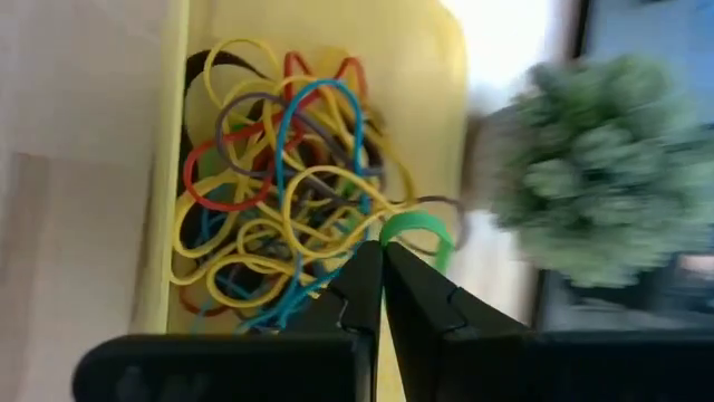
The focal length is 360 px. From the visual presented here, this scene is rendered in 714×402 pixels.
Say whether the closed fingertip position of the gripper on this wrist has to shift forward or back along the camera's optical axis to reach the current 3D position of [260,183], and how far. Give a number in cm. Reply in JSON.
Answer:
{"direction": "forward", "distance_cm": 2.9}

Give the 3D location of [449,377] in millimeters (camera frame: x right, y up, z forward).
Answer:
(15, -30, 60)

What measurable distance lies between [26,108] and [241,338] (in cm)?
14.9

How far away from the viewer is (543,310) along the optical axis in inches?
14.60

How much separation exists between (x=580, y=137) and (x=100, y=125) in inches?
8.73

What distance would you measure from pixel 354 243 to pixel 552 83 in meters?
0.159

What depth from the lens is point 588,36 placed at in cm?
37.7

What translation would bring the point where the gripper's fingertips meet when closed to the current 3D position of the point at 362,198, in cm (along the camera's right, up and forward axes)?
(-0.8, 1.9, 4.7)

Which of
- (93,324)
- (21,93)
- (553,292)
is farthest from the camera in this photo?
(553,292)

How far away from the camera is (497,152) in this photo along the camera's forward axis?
236 millimetres

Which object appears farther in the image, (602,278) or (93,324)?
(602,278)

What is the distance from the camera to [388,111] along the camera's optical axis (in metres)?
0.226

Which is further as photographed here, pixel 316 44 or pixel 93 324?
pixel 316 44

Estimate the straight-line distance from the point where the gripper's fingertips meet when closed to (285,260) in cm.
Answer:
5.9

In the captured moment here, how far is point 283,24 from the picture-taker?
0.601ft

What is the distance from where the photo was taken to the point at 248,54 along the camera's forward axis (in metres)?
0.169

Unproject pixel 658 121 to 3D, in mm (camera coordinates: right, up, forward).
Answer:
(152, 39, 181)

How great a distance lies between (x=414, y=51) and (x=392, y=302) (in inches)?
7.46

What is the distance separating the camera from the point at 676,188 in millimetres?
187

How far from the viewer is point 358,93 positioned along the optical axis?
21.2 cm

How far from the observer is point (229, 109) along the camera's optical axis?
130 millimetres

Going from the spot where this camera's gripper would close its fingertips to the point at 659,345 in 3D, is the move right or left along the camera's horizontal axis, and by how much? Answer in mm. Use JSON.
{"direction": "right", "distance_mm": 20}

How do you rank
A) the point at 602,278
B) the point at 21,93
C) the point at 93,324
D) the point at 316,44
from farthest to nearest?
the point at 602,278 > the point at 316,44 > the point at 93,324 > the point at 21,93

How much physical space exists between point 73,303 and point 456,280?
25.3cm

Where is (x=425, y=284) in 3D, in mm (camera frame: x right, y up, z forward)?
(15, -18, 78)

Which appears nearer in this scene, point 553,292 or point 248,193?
point 248,193

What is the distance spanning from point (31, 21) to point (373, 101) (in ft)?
0.506
